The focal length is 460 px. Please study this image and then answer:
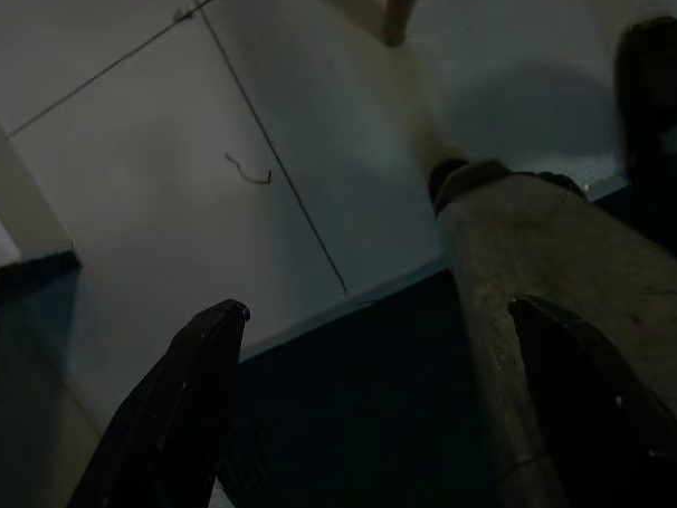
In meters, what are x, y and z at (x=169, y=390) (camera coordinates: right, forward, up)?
(-0.028, 0.075, -0.022)

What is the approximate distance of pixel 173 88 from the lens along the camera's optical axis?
61.4cm

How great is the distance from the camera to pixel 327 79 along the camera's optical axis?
23.34 inches

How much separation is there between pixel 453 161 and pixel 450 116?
0.187 feet

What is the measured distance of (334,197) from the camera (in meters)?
0.622

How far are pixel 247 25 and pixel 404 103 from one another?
0.226 m

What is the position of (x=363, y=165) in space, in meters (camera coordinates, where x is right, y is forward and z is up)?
(0.034, 0.610, 0.118)

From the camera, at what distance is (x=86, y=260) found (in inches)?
26.65

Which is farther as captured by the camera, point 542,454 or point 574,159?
point 574,159

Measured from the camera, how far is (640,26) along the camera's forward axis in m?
0.527

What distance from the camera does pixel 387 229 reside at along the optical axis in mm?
624

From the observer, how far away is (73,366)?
72.7 cm

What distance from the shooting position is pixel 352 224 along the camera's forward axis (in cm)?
62.7

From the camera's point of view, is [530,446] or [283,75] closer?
[530,446]

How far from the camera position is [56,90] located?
2.063 feet

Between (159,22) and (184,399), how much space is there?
65.1cm

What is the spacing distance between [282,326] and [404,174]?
0.278 metres

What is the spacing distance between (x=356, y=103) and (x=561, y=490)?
558 millimetres

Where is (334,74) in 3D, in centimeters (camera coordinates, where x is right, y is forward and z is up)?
(-0.5, 59.1, 23.3)

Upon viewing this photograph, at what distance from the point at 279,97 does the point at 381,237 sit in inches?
9.03
